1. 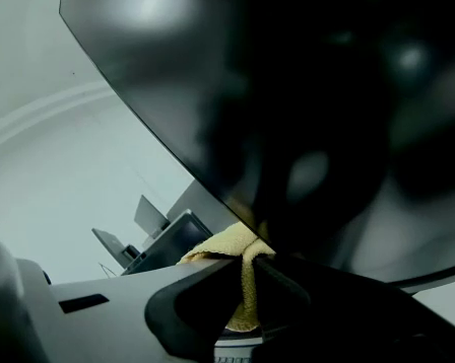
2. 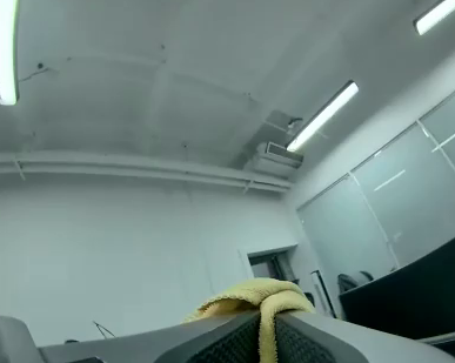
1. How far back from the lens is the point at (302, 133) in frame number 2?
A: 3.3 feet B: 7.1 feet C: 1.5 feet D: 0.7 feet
B
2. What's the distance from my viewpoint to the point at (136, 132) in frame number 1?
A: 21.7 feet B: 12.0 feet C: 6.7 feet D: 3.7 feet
C
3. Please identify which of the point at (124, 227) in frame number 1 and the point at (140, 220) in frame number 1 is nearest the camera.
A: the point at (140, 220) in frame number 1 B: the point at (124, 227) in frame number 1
A
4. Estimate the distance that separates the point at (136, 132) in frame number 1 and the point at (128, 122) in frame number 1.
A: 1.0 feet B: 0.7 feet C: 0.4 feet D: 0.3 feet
B
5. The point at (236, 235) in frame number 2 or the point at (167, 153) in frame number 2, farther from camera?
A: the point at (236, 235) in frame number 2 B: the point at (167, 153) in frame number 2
B
